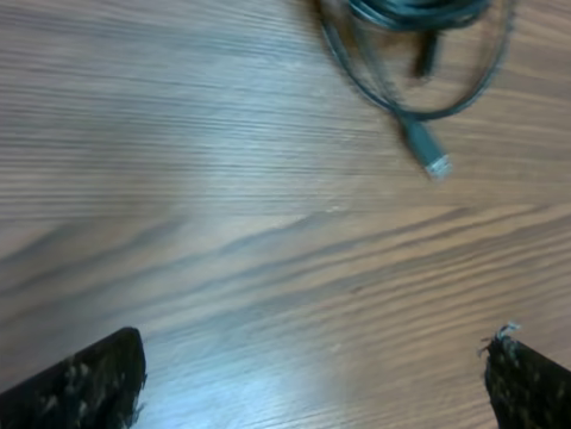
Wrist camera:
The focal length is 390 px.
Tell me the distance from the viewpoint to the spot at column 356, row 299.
It's roughly 230 millimetres from the lens.

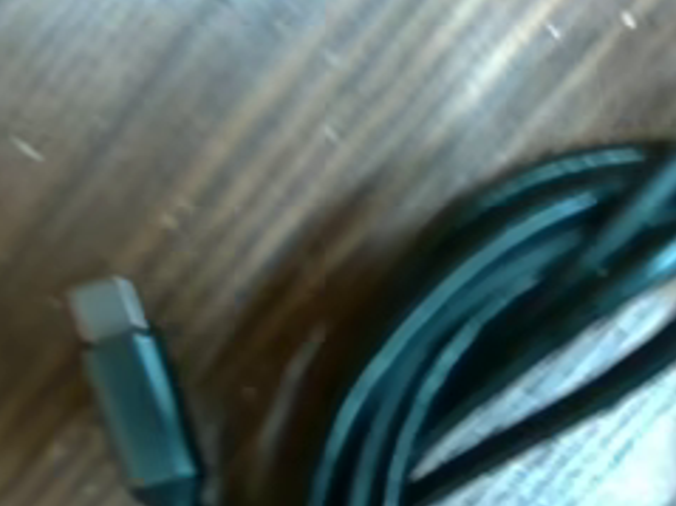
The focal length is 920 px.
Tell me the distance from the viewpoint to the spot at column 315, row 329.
It's roughly 127 millimetres from the lens.

